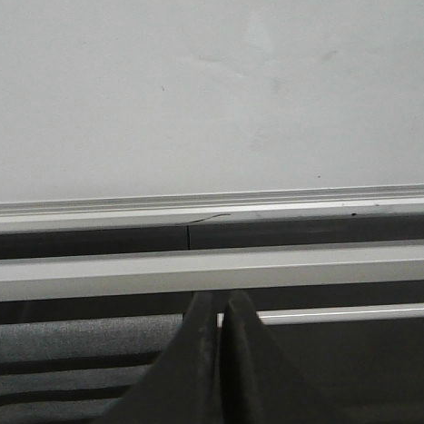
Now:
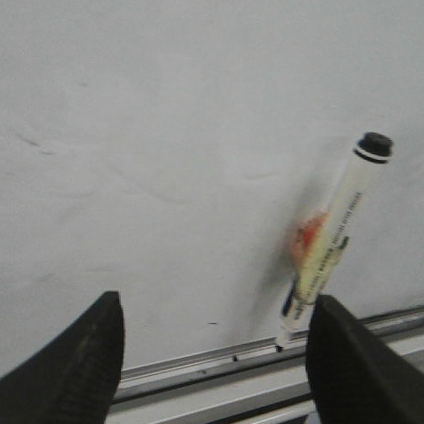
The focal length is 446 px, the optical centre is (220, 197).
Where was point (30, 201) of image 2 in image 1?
out of view
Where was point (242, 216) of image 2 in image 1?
out of view
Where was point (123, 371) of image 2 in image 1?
[380, 189]
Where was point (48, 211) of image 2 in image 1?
out of view
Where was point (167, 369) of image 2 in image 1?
[422, 194]
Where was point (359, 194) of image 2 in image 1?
out of view
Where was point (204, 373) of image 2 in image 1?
out of view
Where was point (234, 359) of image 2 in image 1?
out of view
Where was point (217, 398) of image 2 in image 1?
out of view
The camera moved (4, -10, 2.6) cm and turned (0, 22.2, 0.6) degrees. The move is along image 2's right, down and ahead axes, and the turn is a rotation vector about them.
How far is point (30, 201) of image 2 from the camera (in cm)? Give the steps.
Same point in image 1: out of view, so can't triangulate
Depth by eye ~ 16.6 cm
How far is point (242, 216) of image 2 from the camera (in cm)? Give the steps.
Same point in image 1: out of view, so can't triangulate
Depth by eye ~ 21.1 cm
